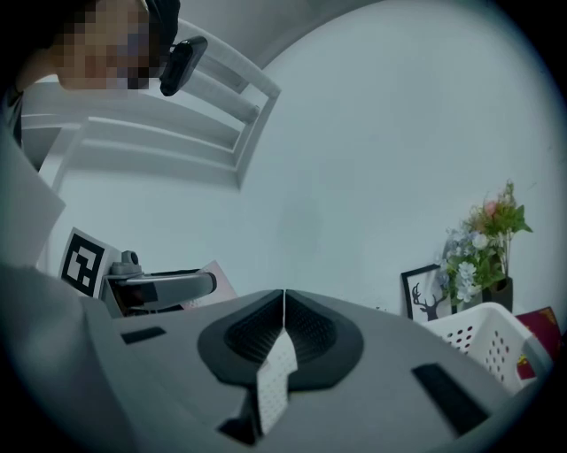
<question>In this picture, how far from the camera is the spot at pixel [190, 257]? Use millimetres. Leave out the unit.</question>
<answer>468</answer>
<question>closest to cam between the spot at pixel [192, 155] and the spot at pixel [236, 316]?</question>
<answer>spot at pixel [236, 316]</answer>
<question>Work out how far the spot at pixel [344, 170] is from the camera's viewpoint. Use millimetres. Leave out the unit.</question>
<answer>412</answer>
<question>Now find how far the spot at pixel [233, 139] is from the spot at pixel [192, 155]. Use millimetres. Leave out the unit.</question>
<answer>329</answer>
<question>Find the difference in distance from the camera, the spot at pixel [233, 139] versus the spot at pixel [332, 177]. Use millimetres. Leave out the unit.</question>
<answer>367</answer>
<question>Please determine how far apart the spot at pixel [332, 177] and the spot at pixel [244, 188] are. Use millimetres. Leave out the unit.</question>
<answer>501</answer>
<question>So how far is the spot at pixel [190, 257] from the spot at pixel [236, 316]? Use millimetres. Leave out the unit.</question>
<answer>545</answer>
